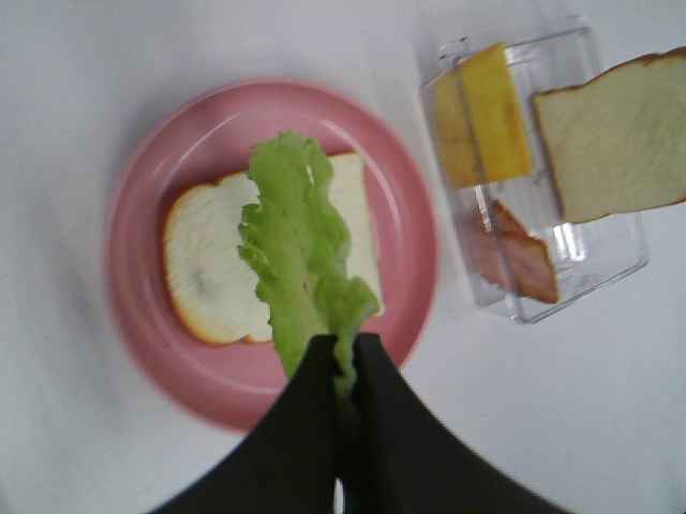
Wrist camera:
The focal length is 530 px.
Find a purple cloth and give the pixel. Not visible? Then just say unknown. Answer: unknown
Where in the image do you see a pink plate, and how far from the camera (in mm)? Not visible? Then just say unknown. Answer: (140, 333), 293 mm
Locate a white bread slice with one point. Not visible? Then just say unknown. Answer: (205, 269)
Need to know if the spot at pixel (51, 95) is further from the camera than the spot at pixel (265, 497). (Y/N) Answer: Y
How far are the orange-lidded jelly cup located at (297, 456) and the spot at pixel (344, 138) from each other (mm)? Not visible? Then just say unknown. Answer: unknown
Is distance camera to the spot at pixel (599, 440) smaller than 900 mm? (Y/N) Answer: Y
